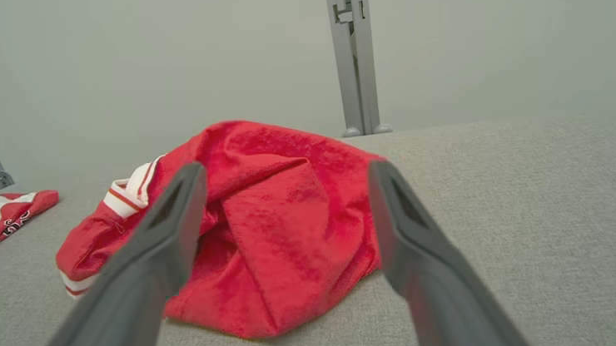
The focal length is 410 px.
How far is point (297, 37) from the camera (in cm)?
84.0
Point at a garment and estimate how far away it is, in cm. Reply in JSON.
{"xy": [285, 256], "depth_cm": 28.9}
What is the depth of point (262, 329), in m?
0.27
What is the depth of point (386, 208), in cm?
9.4
